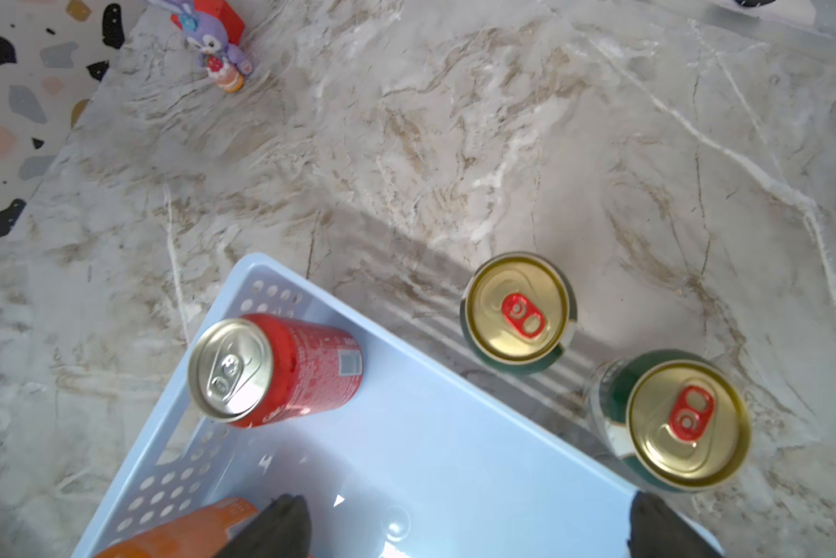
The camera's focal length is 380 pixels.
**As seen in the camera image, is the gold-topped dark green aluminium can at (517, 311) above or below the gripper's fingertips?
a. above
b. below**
a

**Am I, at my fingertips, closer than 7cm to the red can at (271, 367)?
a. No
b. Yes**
a

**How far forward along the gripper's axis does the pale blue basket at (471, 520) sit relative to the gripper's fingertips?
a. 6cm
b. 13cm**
b

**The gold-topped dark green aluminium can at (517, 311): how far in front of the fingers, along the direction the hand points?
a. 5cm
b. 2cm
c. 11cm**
c

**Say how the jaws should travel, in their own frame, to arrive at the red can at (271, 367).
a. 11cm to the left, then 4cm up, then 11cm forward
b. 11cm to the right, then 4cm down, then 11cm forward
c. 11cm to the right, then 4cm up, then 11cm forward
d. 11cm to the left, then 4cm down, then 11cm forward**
d

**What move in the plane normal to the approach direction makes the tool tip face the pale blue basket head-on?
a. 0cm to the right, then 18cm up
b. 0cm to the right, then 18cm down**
b

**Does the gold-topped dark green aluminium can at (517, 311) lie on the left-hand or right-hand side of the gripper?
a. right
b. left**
a

